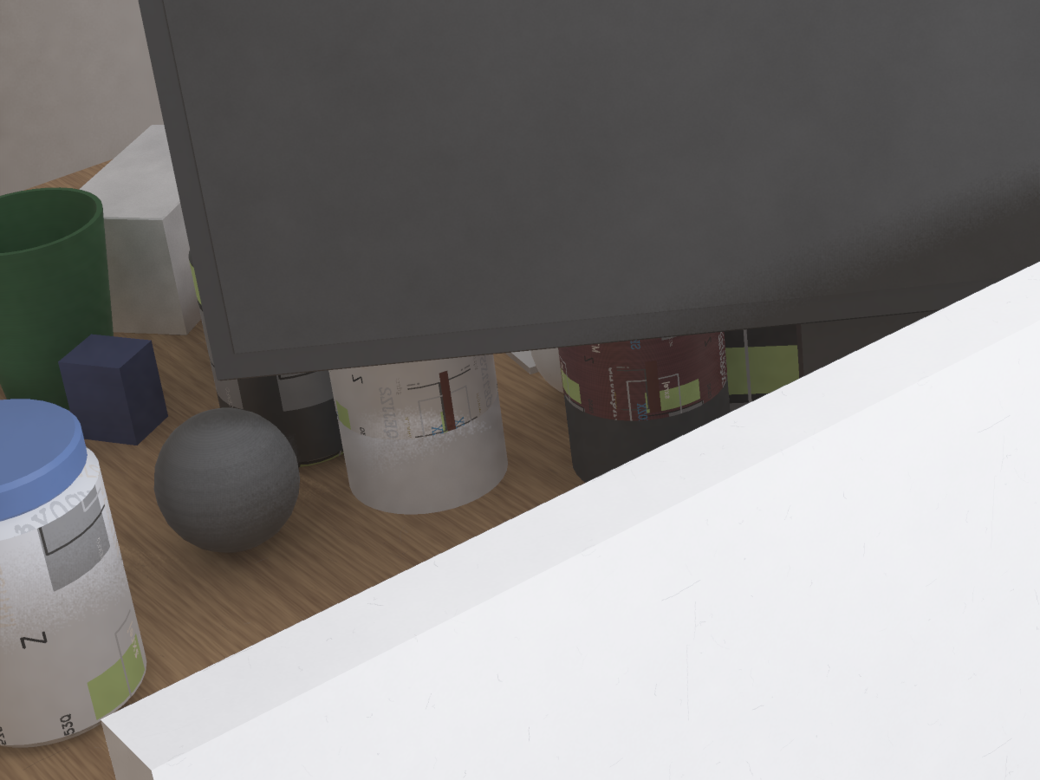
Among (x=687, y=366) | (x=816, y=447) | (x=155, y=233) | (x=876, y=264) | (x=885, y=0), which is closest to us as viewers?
(x=816, y=447)

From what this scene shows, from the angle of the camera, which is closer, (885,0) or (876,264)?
(885,0)

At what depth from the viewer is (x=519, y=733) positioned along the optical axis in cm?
42.1

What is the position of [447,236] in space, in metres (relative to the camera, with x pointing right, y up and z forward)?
(-0.027, 0.058, 0.799)

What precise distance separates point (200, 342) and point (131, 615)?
31.7cm

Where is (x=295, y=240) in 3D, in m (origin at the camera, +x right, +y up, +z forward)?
(-0.084, 0.056, 0.800)

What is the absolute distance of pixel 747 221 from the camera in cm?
79.5

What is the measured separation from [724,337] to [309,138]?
0.265 metres

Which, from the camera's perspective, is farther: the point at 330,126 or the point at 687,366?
the point at 687,366

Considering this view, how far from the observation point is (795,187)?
2.585 ft

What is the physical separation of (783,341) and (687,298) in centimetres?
20.3

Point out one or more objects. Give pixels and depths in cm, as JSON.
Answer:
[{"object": "ball", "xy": [226, 480], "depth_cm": 93.2}, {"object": "cup", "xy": [49, 287], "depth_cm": 107.2}]

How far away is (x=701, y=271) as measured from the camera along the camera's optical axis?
805 millimetres

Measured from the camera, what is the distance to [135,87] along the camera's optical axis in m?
3.718

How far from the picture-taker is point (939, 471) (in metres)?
0.473

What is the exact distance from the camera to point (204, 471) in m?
0.933

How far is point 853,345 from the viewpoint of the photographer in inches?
32.68

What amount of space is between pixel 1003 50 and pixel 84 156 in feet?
10.188
